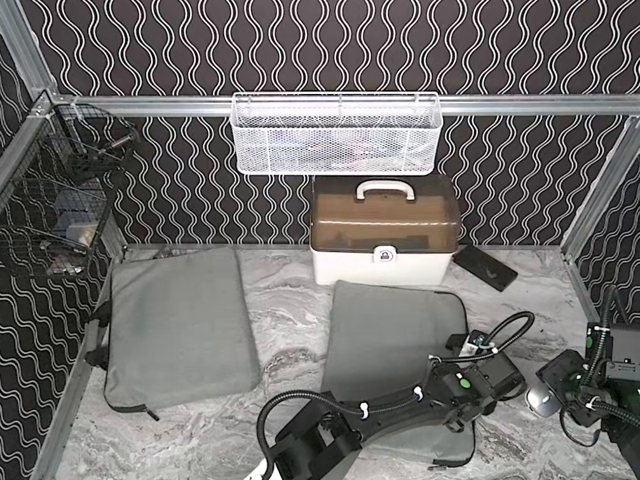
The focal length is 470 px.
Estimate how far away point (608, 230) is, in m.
1.124
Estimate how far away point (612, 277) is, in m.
1.090
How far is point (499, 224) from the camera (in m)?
1.222
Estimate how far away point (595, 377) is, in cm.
63.7
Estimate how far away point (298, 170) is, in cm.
93.4
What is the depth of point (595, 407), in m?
0.562
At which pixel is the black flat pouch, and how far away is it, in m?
(487, 270), 1.155 m
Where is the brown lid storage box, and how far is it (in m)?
(383, 230), 1.129 m
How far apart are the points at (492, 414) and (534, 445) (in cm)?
9.2
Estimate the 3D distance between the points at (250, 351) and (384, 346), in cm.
28.3
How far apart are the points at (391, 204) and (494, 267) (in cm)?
33.1
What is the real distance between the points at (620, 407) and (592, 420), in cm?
19.2
